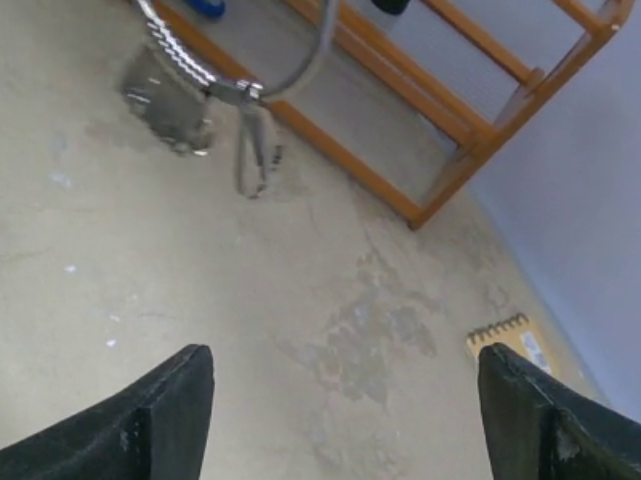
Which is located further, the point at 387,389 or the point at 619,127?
the point at 619,127

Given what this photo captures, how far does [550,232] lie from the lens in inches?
29.32

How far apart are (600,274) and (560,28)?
274mm

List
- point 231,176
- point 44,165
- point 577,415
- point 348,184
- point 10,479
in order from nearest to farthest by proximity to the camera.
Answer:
point 10,479 < point 577,415 < point 44,165 < point 231,176 < point 348,184

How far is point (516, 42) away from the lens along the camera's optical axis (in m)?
0.72

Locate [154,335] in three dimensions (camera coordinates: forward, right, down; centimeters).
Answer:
(51.7, -13.5, 7.9)

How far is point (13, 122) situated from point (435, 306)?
435mm

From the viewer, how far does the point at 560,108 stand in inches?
27.73

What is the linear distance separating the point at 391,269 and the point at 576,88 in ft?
0.93

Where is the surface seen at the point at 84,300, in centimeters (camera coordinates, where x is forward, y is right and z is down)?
(50.8, -18.8, 4.9)

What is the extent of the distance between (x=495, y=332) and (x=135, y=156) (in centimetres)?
40.7

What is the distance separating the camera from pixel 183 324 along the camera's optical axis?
53.3 cm

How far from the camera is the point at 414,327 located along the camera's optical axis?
2.080 feet

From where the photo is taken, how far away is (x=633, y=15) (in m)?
0.62

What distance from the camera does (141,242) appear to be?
0.56 meters

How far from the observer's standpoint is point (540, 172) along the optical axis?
0.74 metres

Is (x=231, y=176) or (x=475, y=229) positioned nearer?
(x=231, y=176)

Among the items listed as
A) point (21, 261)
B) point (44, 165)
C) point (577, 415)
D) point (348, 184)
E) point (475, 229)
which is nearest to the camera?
point (577, 415)

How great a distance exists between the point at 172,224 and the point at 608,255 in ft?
1.55

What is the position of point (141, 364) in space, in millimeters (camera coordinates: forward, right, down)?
(500, -141, 99)

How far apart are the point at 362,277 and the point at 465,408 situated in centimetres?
16.6

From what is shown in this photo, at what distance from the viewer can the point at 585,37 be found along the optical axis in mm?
503

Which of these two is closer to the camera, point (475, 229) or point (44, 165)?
point (44, 165)
